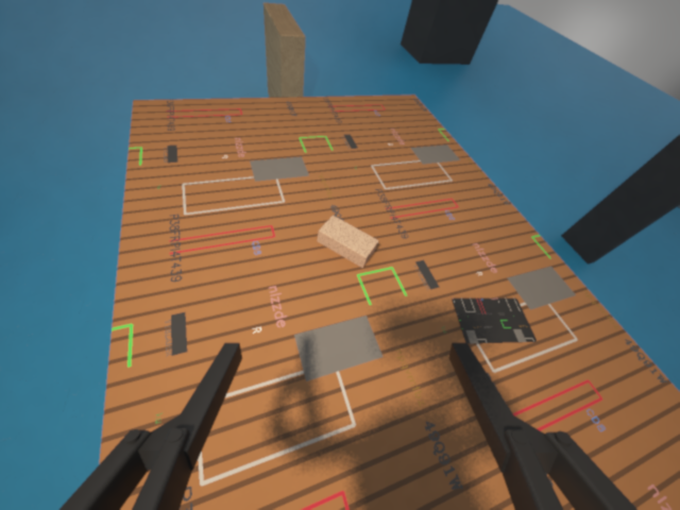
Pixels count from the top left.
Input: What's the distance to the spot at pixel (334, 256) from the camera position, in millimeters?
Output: Approx. 353 mm
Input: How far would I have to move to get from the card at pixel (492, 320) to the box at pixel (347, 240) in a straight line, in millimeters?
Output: Approx. 187 mm
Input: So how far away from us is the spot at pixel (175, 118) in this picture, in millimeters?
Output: Approx. 468 mm
